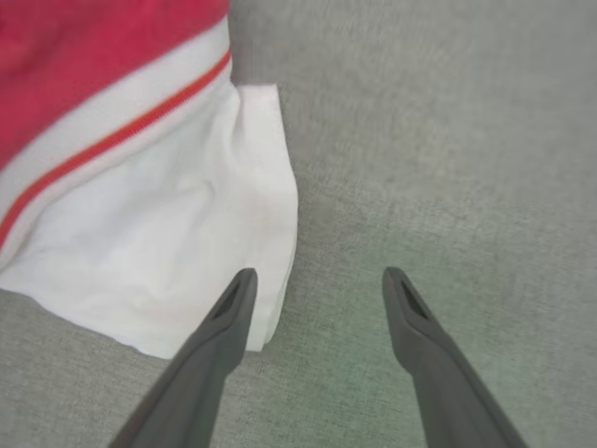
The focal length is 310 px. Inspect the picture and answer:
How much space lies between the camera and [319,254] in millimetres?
145

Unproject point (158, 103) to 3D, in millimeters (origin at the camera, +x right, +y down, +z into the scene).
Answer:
(-47, -40, 104)

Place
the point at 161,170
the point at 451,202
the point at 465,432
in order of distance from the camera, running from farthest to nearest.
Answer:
the point at 451,202 > the point at 161,170 > the point at 465,432

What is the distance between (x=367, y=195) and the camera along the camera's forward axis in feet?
0.49

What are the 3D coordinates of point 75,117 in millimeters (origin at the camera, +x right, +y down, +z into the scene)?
(-68, -32, 94)

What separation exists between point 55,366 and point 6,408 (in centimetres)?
3.1

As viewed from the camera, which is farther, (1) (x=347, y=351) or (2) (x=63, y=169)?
(1) (x=347, y=351)

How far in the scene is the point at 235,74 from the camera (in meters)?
0.15

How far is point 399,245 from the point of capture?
15.0 cm

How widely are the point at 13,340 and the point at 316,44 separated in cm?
19.9

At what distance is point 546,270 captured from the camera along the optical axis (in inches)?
6.25

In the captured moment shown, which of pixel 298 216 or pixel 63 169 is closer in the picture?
pixel 63 169

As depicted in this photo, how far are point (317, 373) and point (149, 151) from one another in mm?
117

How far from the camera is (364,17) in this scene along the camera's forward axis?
0.16 metres

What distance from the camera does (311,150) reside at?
0.15 metres

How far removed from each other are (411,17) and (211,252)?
16.7 cm

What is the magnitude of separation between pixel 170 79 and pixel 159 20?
0.69 inches

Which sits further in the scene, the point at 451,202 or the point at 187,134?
the point at 451,202

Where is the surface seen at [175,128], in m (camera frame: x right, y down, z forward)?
(-0.044, -0.034, 0.112)

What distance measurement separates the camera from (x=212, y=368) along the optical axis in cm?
7.3

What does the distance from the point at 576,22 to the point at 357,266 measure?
21.9cm

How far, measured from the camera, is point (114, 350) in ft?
0.45

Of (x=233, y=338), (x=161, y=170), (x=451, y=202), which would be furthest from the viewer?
(x=451, y=202)
